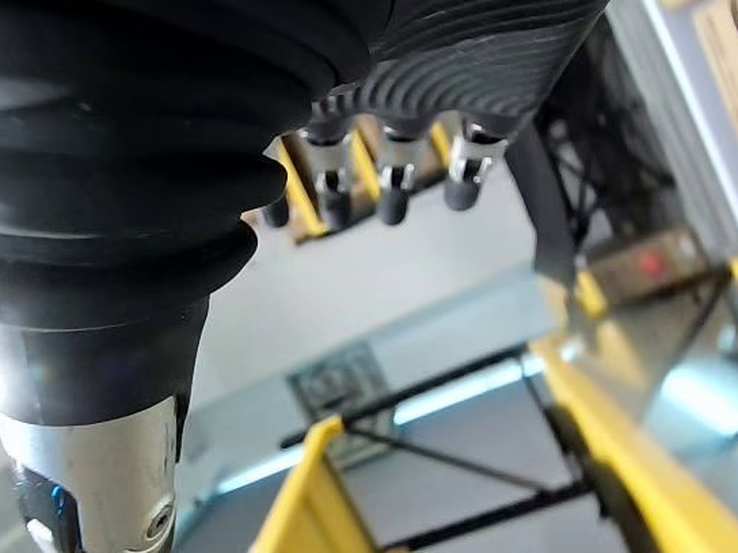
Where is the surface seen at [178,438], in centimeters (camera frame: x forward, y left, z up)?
(8.9, 4.3, -3.7)

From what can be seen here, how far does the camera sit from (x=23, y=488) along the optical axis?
7.3cm

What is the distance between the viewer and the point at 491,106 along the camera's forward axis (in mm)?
110

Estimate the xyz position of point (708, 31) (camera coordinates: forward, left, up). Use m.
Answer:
(0.367, -0.299, 0.216)

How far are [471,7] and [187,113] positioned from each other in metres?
0.05

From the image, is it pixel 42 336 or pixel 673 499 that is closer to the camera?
pixel 42 336

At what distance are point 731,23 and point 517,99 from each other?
0.39 m

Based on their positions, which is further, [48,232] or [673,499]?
[673,499]

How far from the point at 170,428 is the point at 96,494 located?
0.63 inches

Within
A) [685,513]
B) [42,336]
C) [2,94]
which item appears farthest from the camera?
[685,513]

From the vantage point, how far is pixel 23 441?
0.221 feet

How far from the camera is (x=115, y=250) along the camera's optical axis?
0.06 metres

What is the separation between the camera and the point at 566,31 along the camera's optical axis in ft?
0.27

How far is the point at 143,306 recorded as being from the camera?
0.06 m

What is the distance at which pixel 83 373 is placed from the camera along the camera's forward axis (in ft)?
0.21

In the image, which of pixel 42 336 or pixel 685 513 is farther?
pixel 685 513

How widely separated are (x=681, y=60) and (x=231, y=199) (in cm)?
51.5

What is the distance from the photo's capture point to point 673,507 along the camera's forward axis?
498mm

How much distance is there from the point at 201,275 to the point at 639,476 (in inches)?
26.96

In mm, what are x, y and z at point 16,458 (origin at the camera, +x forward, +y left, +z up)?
(70, 65, -34)

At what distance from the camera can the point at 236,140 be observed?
59 millimetres

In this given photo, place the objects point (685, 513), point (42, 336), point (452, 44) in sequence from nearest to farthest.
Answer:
point (42, 336) < point (452, 44) < point (685, 513)
